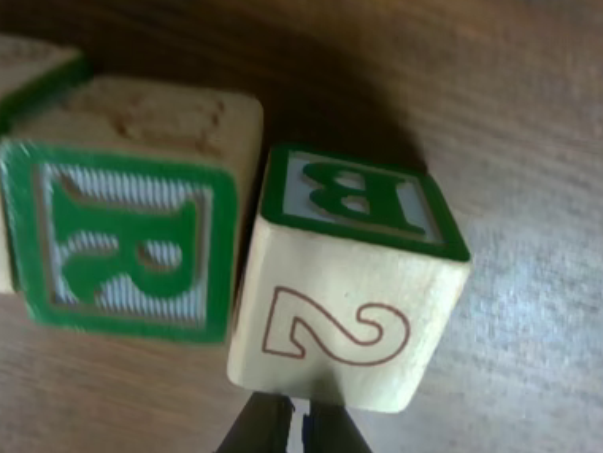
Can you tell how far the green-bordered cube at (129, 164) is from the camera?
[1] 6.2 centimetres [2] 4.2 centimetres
1

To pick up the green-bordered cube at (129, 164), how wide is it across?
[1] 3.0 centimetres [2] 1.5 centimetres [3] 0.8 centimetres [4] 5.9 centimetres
1

